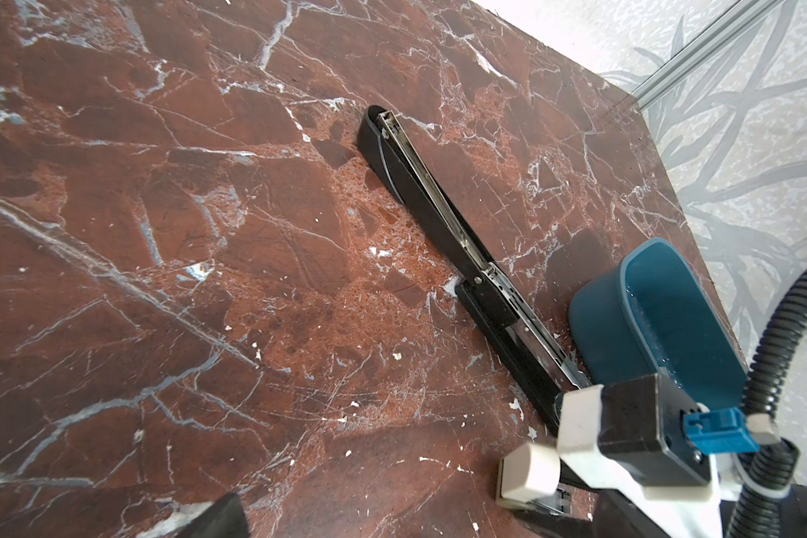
Input: How big is the gap between the gripper tips and the blue bin at <624, 303>?
Output: 0.260 m
Input: Starting from the current fingertip position, how should the arm move in the gripper frame to reach the black stapler at <434, 189>?
Output: 0.016 m to the right, 0.045 m up and 0.215 m forward
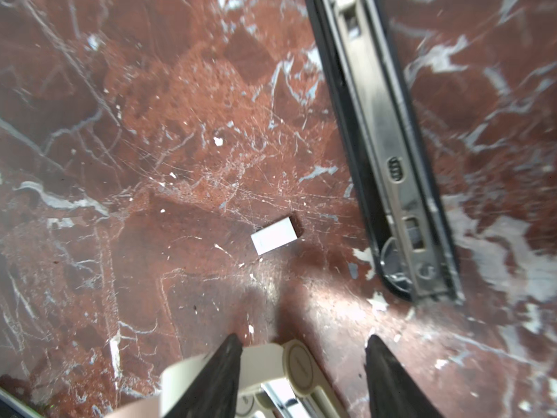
Input: How big is the gap between the gripper tips and the opened black stapler at <378, 145>?
Output: 0.080 m
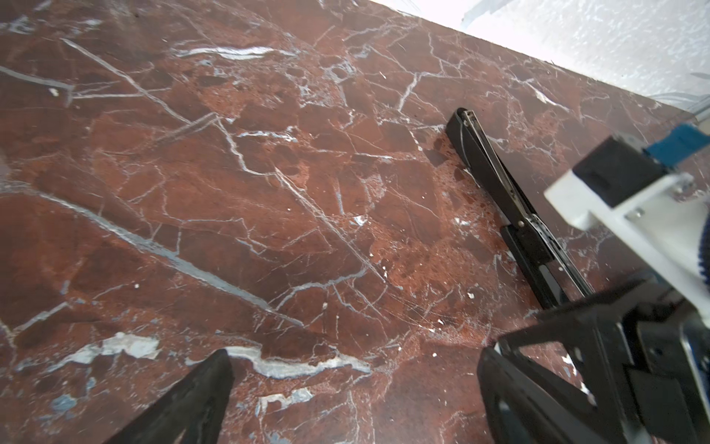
Input: How big is the gap between the gripper tips and the black stapler at <499, 184>?
Output: 0.253 m
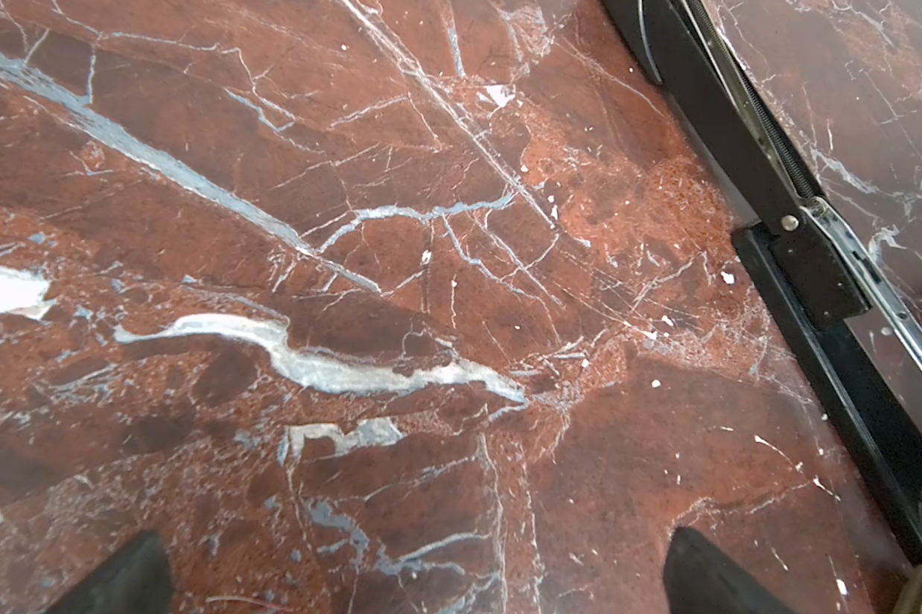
Input: How big is the gap between the gripper tips and the stapler at <684, 52>?
Output: 0.227 m
